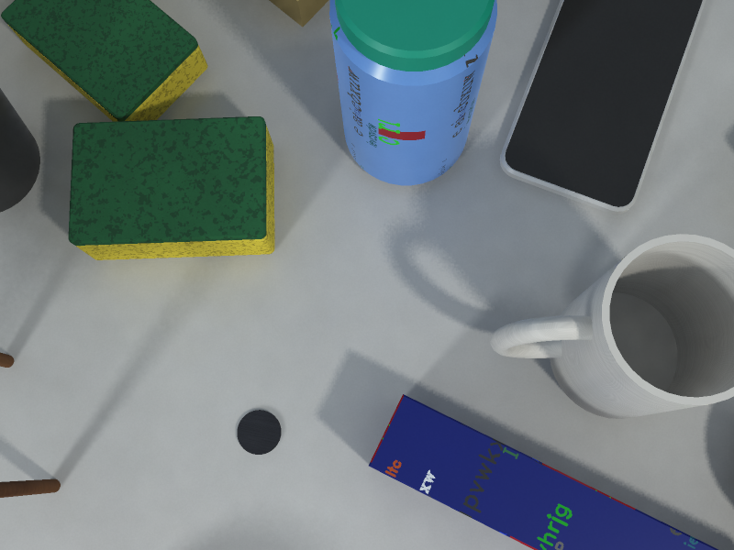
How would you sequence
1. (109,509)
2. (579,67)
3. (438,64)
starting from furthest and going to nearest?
(579,67) → (109,509) → (438,64)

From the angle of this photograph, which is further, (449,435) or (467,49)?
(449,435)

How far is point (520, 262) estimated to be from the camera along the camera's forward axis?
0.45 metres

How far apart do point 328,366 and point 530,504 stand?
12.2 centimetres

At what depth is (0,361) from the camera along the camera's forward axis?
0.43 meters

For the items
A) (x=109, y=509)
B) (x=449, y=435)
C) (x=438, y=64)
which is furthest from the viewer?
(x=109, y=509)

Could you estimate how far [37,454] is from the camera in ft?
1.42

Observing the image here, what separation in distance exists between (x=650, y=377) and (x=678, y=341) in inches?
0.90

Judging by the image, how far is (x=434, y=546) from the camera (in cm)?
42.0

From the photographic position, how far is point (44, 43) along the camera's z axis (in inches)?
17.60

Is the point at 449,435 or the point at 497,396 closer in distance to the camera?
the point at 449,435

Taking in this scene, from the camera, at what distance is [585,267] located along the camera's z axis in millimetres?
448

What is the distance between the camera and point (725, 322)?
37.2cm

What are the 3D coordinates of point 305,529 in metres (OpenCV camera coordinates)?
(-0.031, 0.126, 0.423)

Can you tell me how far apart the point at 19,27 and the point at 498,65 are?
256 mm

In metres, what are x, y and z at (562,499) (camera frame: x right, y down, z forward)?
(0.088, 0.100, 0.383)

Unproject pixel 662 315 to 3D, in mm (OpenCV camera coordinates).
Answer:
(151, 21, 438)

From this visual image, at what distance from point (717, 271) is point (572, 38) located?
173mm

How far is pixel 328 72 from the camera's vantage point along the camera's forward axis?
47.5 cm

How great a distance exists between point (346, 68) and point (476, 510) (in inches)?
7.91

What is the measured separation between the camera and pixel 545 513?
1.254ft

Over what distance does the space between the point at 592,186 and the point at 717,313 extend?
102 mm
